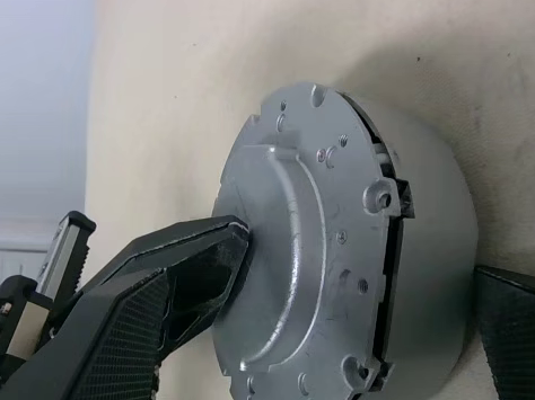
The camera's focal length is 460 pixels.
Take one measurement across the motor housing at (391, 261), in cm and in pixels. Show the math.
Real span ~ 5.5 cm
Opposite edges: (246, 260), (474, 263)
Apparent span = sqrt((474 - 246)**2 + (263 - 260)**2) = 228 px
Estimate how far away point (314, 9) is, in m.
0.163
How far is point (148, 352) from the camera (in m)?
0.082
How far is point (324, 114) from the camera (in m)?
0.096
